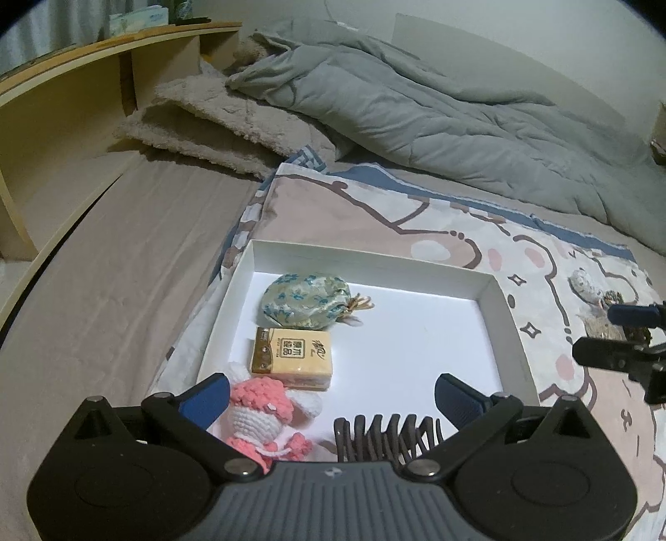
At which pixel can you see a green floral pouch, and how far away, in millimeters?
(306,302), 314 millimeters

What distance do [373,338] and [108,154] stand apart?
0.72 m

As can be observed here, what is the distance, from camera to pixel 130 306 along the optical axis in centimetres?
33.0

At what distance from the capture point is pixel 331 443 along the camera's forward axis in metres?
0.26

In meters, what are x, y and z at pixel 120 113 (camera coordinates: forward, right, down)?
(0.657, -0.654, -0.592)

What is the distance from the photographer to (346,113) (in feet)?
1.77

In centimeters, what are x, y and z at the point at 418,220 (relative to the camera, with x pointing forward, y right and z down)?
(49.4, 14.4, -14.1)

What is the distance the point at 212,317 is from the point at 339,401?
0.513 feet

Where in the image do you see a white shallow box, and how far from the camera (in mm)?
[505,325], 334 mm

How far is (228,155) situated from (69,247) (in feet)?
1.13

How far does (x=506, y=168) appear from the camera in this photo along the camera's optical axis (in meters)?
0.62

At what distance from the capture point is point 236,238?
1.332 feet

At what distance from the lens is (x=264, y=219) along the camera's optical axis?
417 millimetres

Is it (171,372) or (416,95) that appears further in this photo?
(416,95)

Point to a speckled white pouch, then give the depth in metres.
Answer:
(586, 285), 0.420 metres

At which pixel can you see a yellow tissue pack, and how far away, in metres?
(291, 356), 0.278 metres

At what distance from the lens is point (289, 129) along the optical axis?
530 mm

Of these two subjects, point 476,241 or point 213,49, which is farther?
point 213,49

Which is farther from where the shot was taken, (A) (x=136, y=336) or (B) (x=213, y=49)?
(B) (x=213, y=49)

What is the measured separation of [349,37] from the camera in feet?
2.05

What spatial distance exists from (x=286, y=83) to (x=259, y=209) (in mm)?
281
